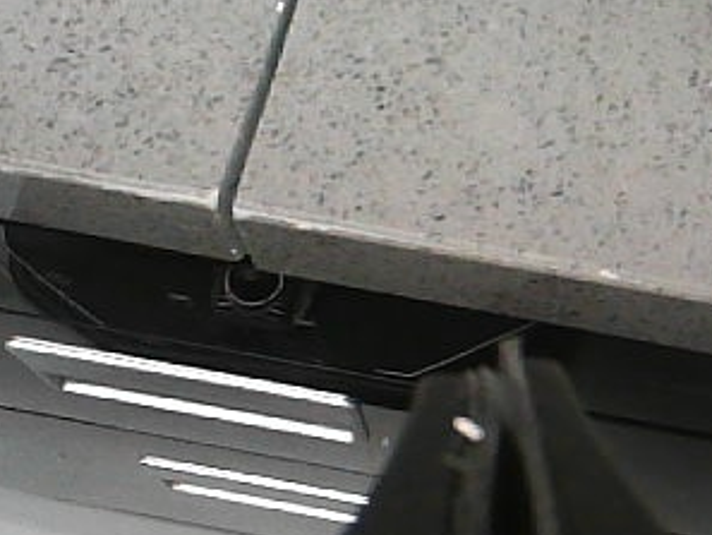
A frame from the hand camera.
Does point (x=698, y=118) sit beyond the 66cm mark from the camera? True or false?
False
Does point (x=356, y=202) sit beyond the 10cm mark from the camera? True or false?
True
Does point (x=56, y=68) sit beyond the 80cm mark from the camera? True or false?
False
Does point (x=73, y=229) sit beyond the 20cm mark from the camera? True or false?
True
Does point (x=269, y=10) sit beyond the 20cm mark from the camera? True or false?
True
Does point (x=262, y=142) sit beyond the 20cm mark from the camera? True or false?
True
